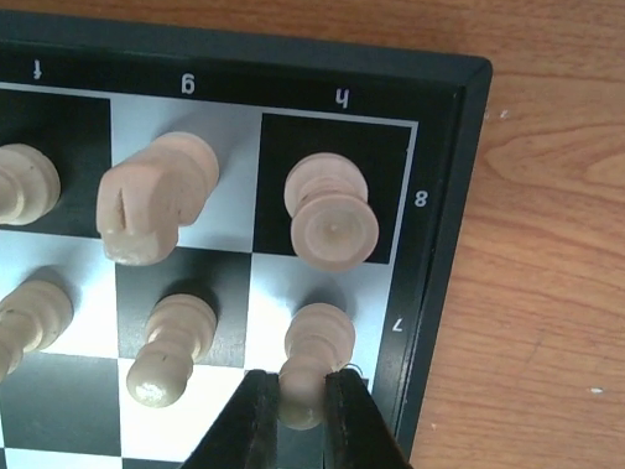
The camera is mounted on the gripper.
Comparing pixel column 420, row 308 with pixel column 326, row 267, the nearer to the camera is pixel column 326, row 267.
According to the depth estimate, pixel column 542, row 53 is 11.3 centimeters from the camera.
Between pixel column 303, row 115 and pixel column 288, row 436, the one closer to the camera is pixel column 303, row 115.
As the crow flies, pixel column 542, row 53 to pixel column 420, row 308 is 6.6 centimeters.
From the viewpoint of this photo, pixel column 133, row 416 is 12.6 centimeters away.
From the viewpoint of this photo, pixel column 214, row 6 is 10.8 centimeters away.
